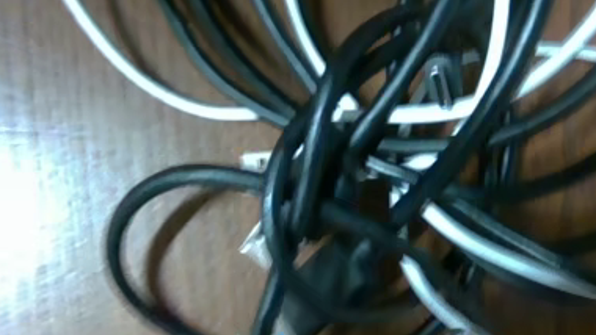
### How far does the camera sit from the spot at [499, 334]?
14.2 cm

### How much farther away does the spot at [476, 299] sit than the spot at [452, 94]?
2.6 cm

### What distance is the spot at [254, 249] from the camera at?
14.0 cm

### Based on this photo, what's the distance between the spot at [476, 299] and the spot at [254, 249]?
6.3 cm

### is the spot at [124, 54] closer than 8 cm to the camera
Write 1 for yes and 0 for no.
0

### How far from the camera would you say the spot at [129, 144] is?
13.9 cm

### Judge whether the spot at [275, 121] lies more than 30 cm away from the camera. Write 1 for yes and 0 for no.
0

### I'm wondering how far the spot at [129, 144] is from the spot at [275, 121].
4.0 cm

